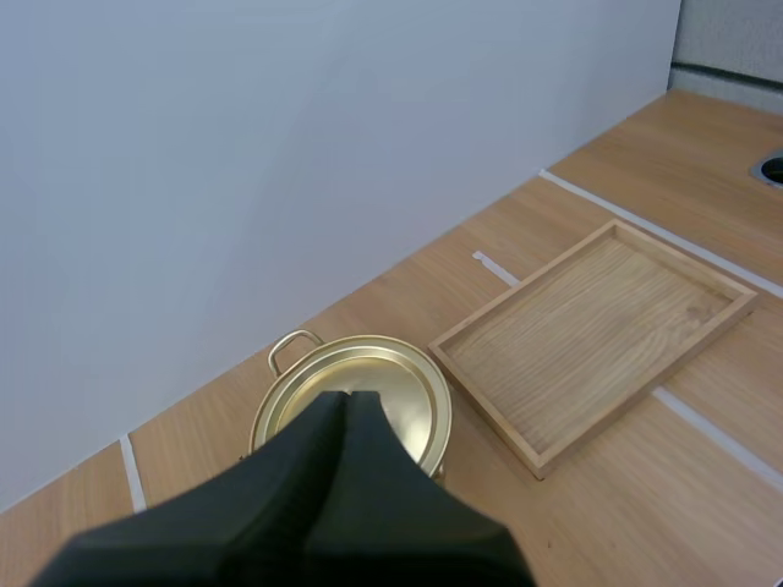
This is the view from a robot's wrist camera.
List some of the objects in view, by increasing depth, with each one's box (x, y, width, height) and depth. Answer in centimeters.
1. gold metal pot: [248, 330, 203, 147], 38.3 cm
2. wooden tray: [429, 221, 328, 257], 44.7 cm

